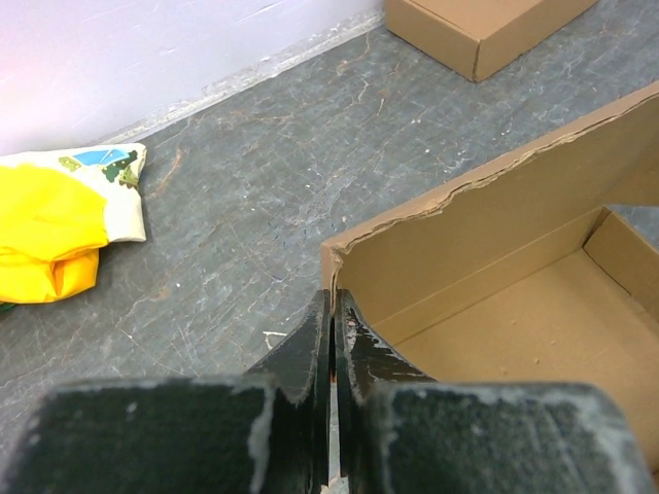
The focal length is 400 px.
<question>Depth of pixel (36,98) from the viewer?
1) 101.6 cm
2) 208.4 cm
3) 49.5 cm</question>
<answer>3</answer>
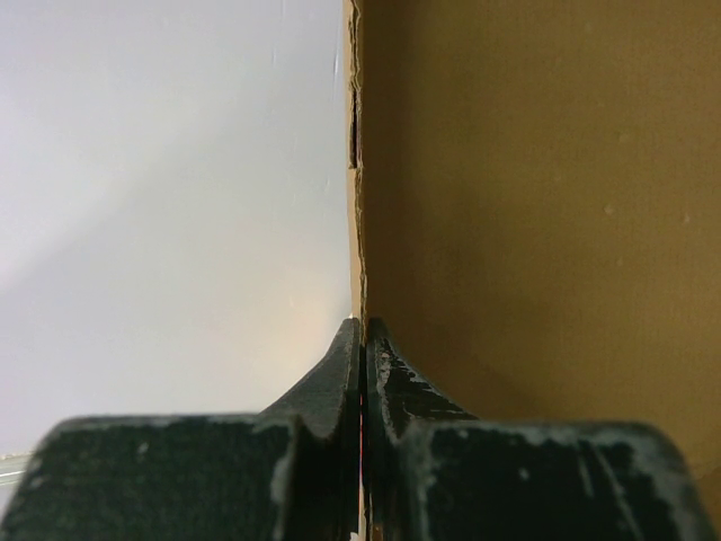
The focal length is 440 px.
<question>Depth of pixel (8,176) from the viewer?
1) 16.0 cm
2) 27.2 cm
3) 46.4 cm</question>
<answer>3</answer>
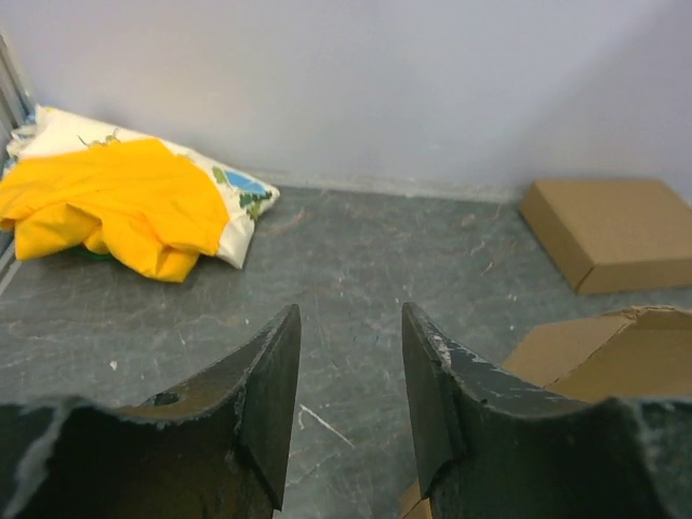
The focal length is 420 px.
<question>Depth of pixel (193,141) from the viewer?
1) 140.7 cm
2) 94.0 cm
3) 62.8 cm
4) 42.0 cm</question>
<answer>3</answer>
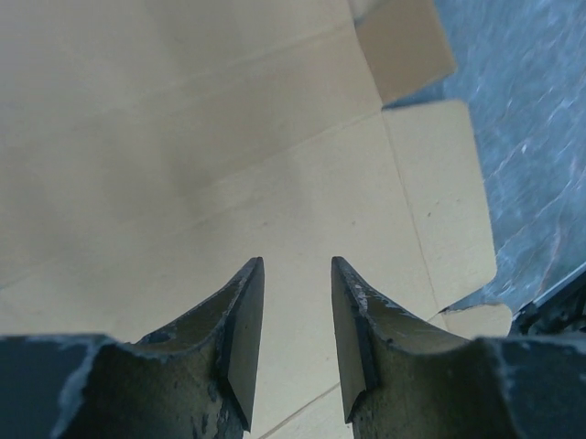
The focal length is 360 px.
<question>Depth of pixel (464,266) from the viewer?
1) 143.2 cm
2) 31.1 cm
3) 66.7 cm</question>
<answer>2</answer>
